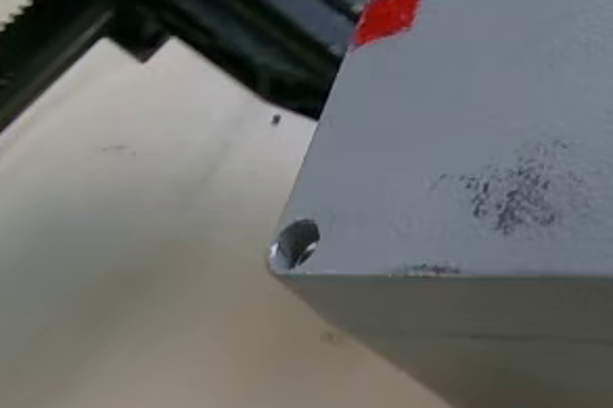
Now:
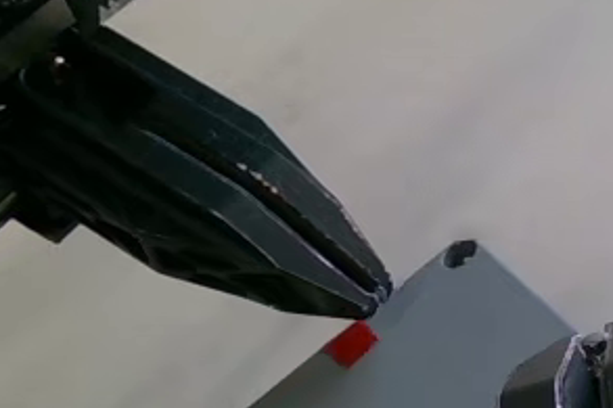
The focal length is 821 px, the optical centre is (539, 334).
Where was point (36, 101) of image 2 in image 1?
moved
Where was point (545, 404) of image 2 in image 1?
on the gripper
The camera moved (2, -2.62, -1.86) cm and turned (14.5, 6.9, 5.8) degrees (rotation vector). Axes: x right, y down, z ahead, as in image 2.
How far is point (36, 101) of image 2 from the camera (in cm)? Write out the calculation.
Same point in image 1: it moved, so can't triangulate
Depth ≈ 14.0 cm
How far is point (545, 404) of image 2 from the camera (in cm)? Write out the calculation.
Same point in image 1: it moves with the camera, so can't triangulate
Depth ≈ 7.9 cm
